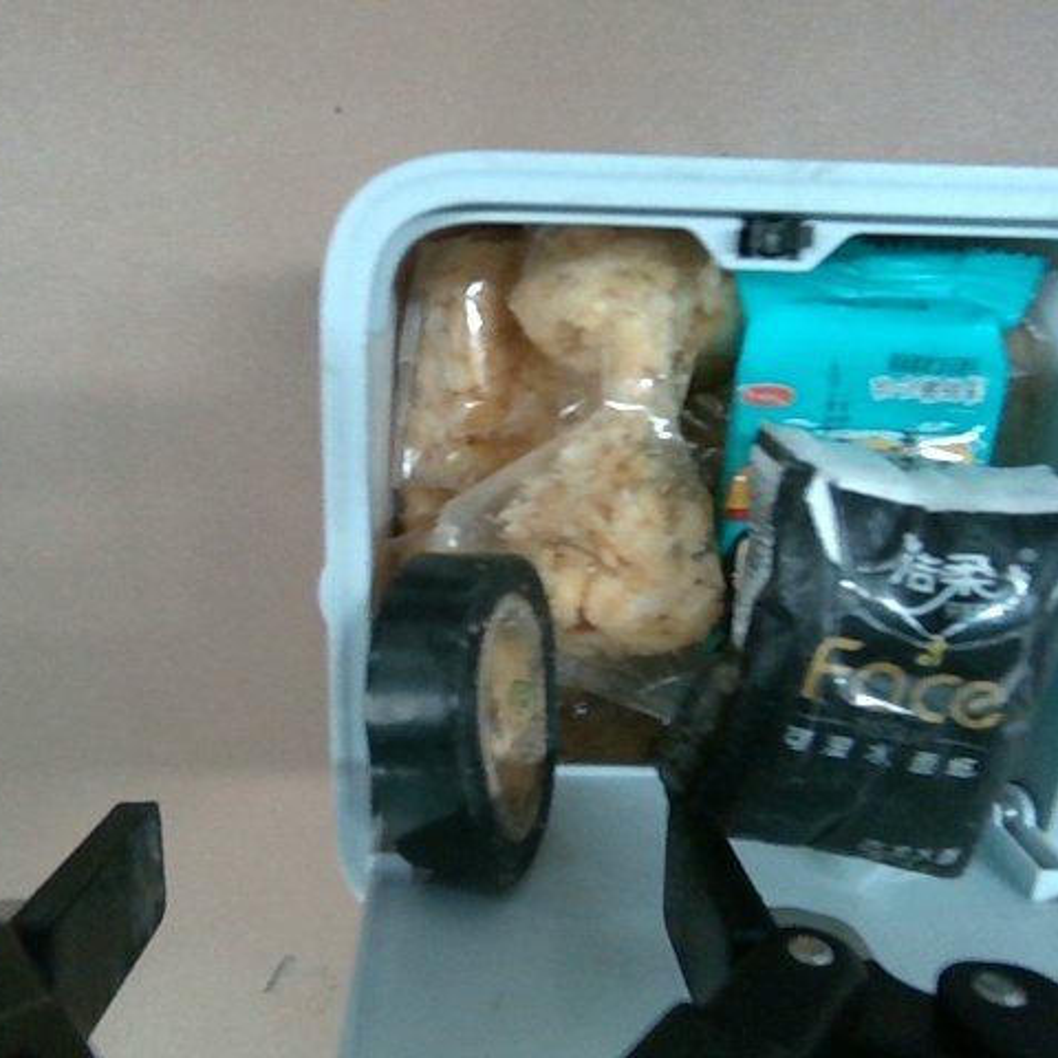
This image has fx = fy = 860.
Is a finger opening of 0.9 in wide enough for the black wrapper? Reply YES or NO.

NO

In terms of the image's left and right, which way does the dark tape roll go to reach the black wrapper?

right

